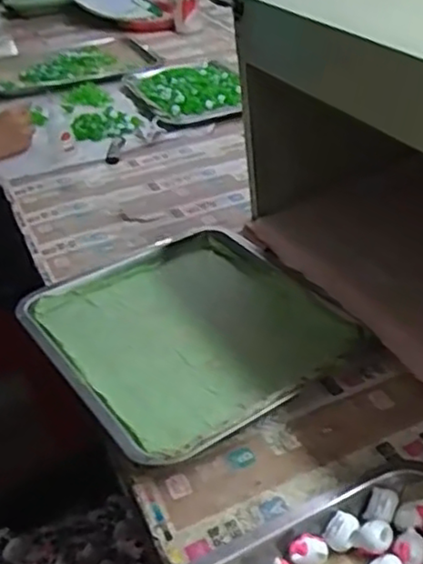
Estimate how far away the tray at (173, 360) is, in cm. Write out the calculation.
Endpoints: (112, 438), (338, 306)
Physical size ~ 26.8 cm
Size in pixels = sqrt((338 - 112)**2 + (438 - 306)**2) = 262 px
Focal length ~ 690 px
Distance from the camera = focal length * physical size / size in pixels = 690 * 26.8 / 262 = 70.6 cm
